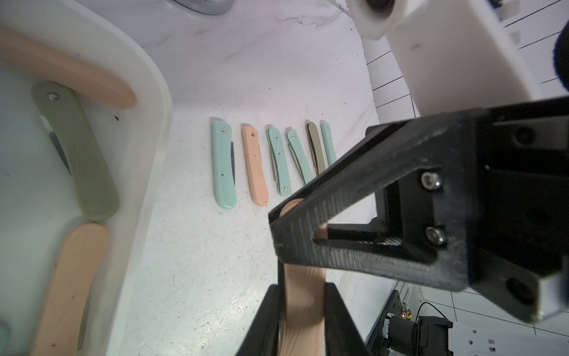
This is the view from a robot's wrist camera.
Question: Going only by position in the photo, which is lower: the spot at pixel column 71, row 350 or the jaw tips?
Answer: the spot at pixel column 71, row 350

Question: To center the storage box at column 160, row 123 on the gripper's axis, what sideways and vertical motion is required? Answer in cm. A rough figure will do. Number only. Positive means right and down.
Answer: -10, -6

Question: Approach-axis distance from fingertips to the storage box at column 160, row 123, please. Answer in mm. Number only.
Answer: 82

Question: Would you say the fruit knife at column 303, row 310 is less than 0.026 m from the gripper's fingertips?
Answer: yes

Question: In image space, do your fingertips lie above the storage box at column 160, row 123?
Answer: no

